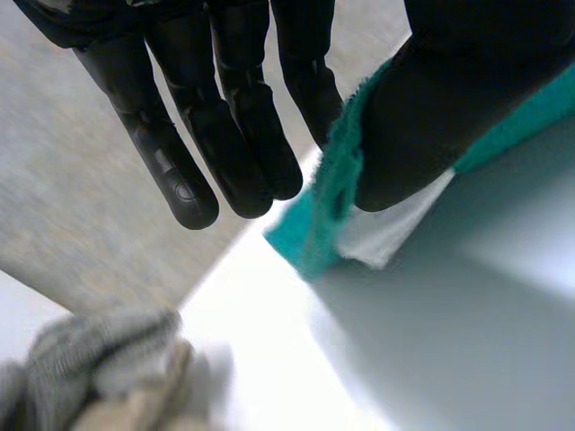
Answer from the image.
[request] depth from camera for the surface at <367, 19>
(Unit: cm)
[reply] I'd say 60.6cm.
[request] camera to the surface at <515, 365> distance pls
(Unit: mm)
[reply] Roughly 133mm from the viewpoint.
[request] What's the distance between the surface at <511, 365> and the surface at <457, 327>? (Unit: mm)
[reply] Somewhere around 29mm.
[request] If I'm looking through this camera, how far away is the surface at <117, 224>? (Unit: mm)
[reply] Approximately 571mm.
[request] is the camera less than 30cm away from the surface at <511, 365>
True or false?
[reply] True.
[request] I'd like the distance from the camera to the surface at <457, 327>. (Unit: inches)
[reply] 6.3in or so.
